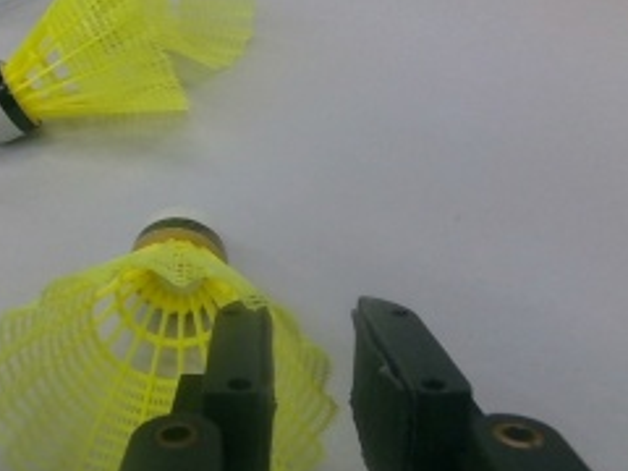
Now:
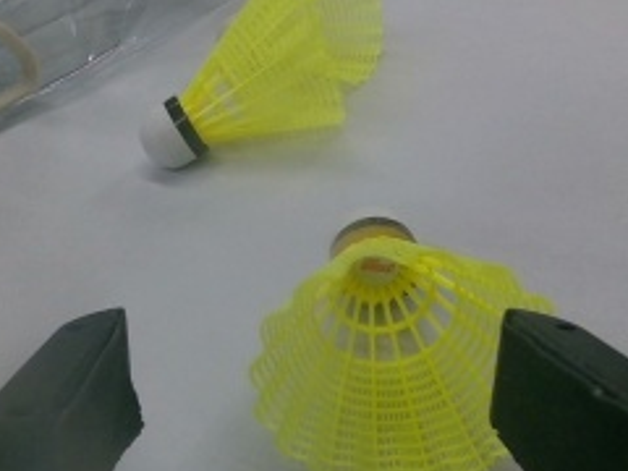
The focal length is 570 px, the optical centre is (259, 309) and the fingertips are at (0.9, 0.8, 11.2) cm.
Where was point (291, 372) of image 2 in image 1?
[46, 377]
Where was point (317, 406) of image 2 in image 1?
[74, 420]
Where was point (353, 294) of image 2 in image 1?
[148, 298]
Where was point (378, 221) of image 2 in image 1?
[186, 223]
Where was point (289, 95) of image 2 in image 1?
[122, 73]
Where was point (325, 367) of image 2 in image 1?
[96, 375]
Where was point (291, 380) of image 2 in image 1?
[44, 386]
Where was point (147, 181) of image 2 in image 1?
out of view
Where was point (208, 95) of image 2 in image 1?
[33, 65]
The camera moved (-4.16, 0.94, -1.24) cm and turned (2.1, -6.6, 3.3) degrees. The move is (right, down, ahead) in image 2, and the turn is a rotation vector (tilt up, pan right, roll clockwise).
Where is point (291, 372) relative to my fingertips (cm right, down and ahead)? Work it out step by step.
Same point in image 1: (46, 377)
Lens distortion: small
With the camera's turn undone = (46, 377) rotated by (-2.1, 6.6, -3.3) degrees = (122, 406)
Shift in x = 122 − 291 = -169 px
Pixels from centre = 122 − 259 = -137 px
Depth = (focal length × move right − pixels from centre × move ahead) ÷ shift = (570 × (-4.16) − (-137) × (-1.24)) ÷ (-169) = (-2371.2 − 169.88) ÷ (-169) = -2541.08 ÷ (-169) = 15.0 cm
Right of the camera = (x − centre x) × depth ÷ focal length = (291 − 259) × 15.0 ÷ 570 = 0.8 cm
Down from the camera = (y − centre y) × depth ÷ focal length = (372 − 309) × 15.0 ÷ 570 = 1.7 cm
From the fingertips = (right, down, depth) − fingertips = (0.8, 1.7, 15.0) − (0.9, 0.8, 11.2) = (-0.1, 0.9, 3.8) cm
Is that point where the fingertips would close? no
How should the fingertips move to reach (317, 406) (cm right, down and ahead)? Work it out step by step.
Same point in image 1: (74, 420)
Lens distortion: small
With the camera's turn undone = (74, 420) rotated by (-2.1, 6.6, -3.3) degrees = (150, 447)
Shift in x = 150 − 317 = -167 px
Pixels from centre = 150 − 259 = -109 px
Depth = (focal length × move right − pixels from centre × move ahead) ÷ shift = (570 × (-4.16) − (-109) × (-1.24)) ÷ (-167) = (-2371.2 − 135.16) ÷ (-167) = -2506.36 ÷ (-167) = 15.0 cm
Right of the camera = (x − centre x) × depth ÷ focal length = (317 − 259) × 15.0 ÷ 570 = 1.5 cm
Down from the camera = (y − centre y) × depth ÷ focal length = (406 − 309) × 15.0 ÷ 570 = 2.6 cm
From the fingertips = (right, down, depth) − fingertips = (1.5, 2.6, 15.0) − (0.9, 0.8, 11.2) = (0.6, 1.8, 3.8) cm
Is that point where the fingertips would close? no
